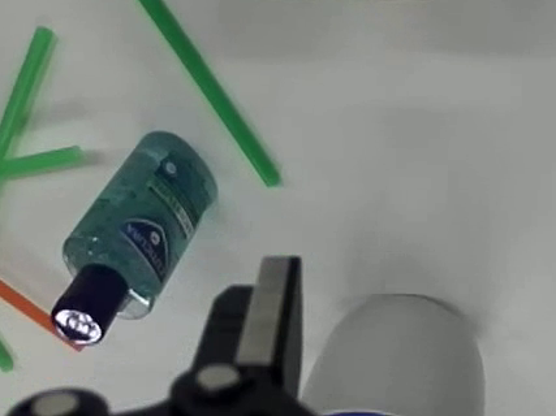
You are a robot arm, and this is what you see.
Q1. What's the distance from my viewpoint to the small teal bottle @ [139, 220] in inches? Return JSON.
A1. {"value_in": 16.1}

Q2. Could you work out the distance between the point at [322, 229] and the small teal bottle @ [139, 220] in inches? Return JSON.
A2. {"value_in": 3.9}

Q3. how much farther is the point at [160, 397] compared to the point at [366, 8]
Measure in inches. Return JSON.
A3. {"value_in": 7.9}

